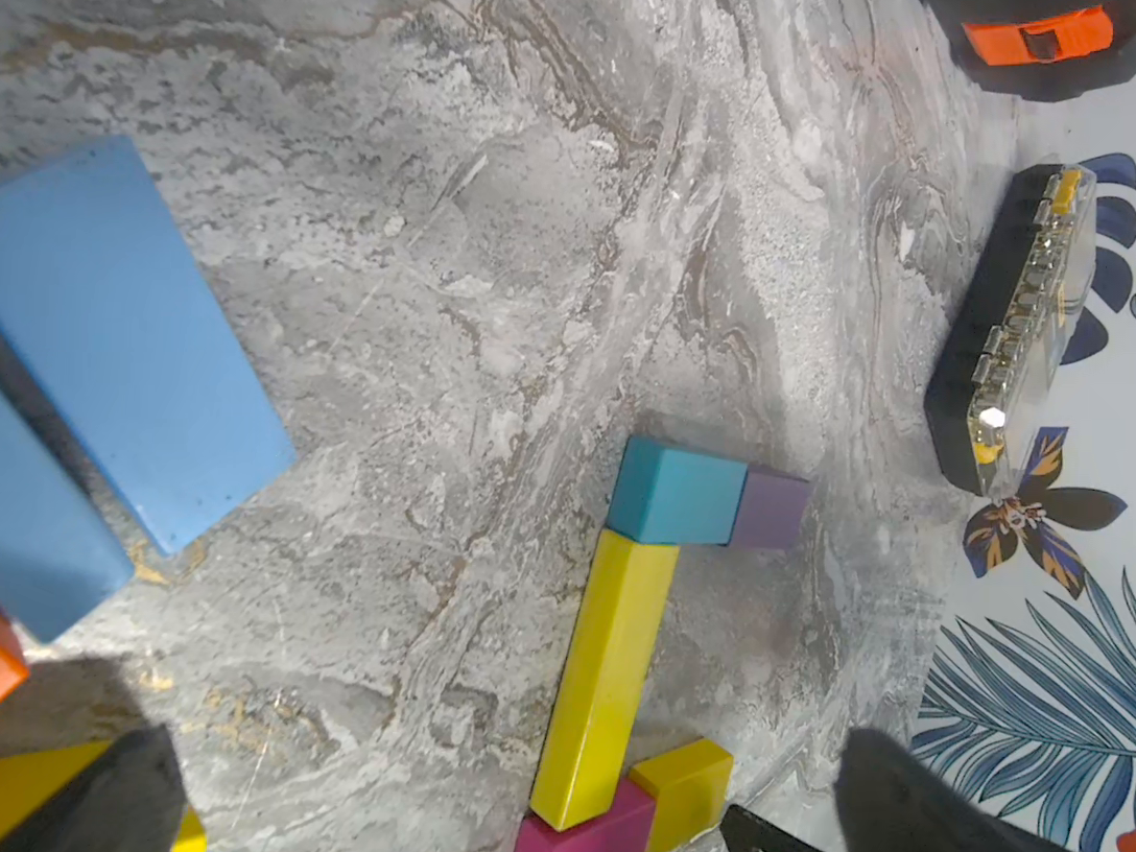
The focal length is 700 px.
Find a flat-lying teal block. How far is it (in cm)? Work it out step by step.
Position in the image: (679, 491)
Edge pixels: (664, 543), (688, 450)
Span in pixels = √((688 − 664)² + (543 − 450)²) = 96 px
Physical span ≈ 3.0 cm
Distance from the camera = focal length × physical span ÷ span in pixels = 700 × 3.0 ÷ 96 = 21.9 cm
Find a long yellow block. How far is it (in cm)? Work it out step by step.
Position in the image: (609, 656)
Edge pixels: (563, 831), (639, 544)
Span in pixels = √((639 − 563)² + (831 − 544)²) = 297 px
Physical span ≈ 8.9 cm
Distance from the camera = focal length × physical span ÷ span in pixels = 700 × 8.9 ÷ 297 = 21.0 cm
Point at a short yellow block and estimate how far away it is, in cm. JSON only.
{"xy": [685, 778], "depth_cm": 27.7}
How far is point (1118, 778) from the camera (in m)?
0.539
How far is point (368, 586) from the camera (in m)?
0.169
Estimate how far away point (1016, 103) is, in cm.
45.9
